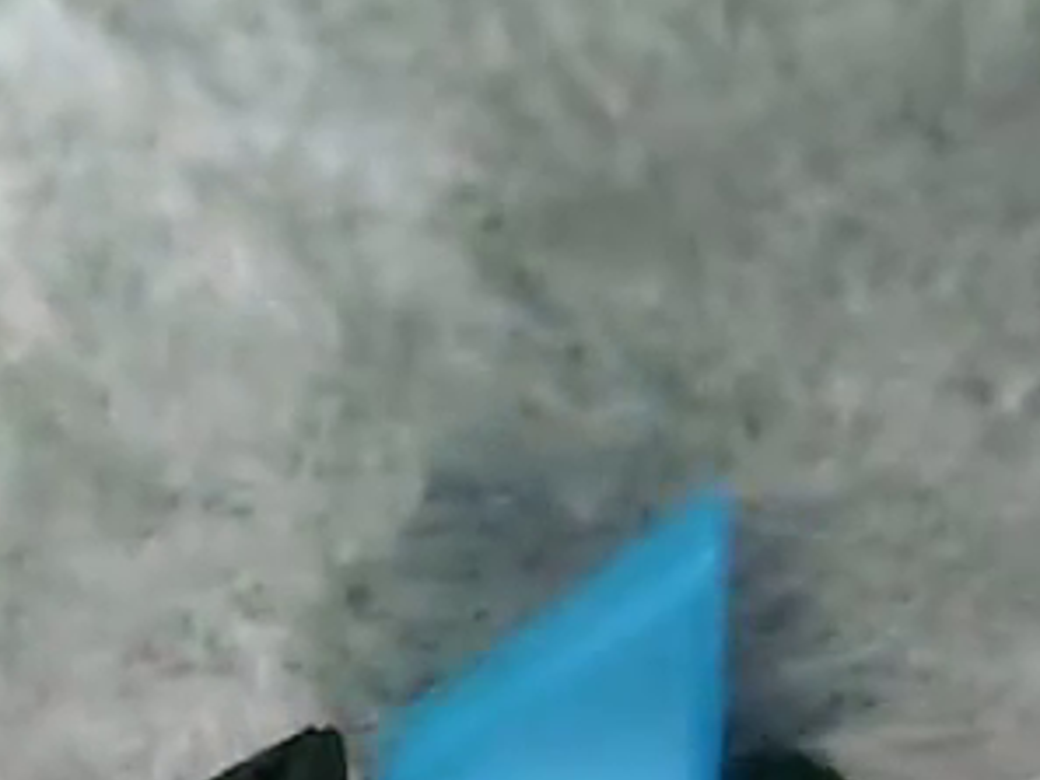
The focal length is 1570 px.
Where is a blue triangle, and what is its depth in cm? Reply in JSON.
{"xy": [562, 764], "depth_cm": 10.8}
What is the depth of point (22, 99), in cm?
9.0
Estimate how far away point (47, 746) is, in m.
0.120
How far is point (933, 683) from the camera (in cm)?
11.0
